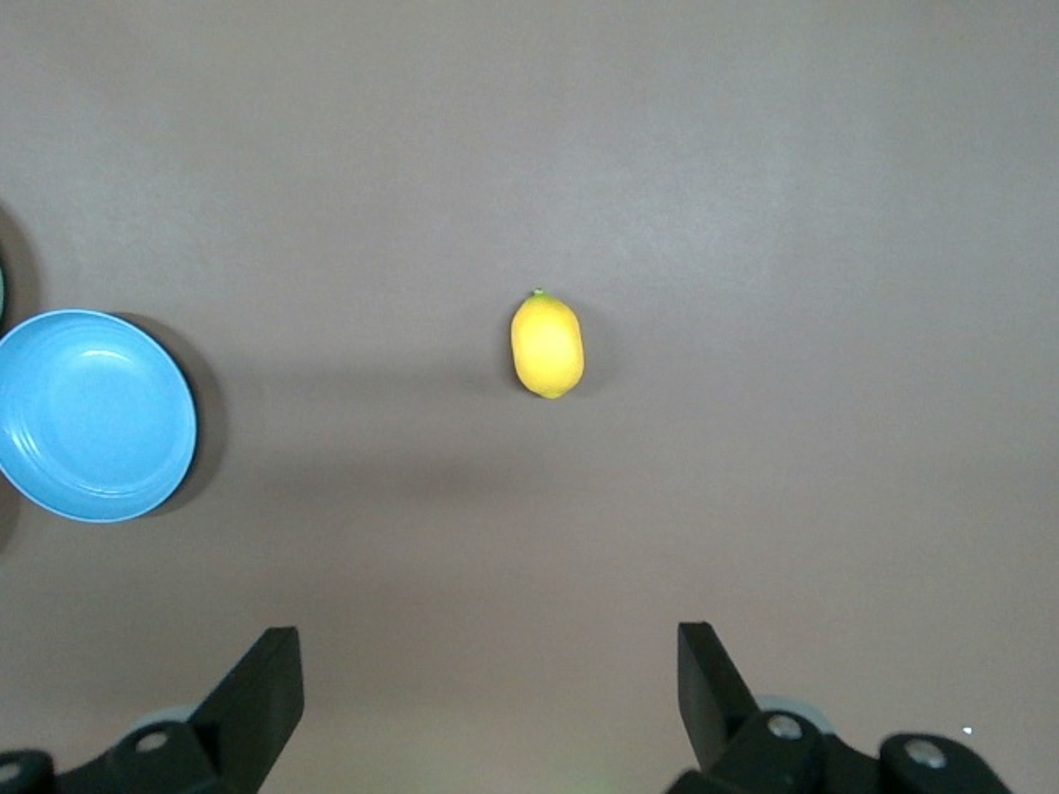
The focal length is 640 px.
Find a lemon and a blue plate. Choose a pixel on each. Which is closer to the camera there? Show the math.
Lemon: pixel (546, 330), depth ≈ 51.5 cm
Blue plate: pixel (96, 409), depth ≈ 58.7 cm
Comparison: 51.5 < 58.7
Closer: lemon
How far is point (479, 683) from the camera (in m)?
0.635
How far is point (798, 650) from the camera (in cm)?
61.9
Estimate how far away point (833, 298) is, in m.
0.560
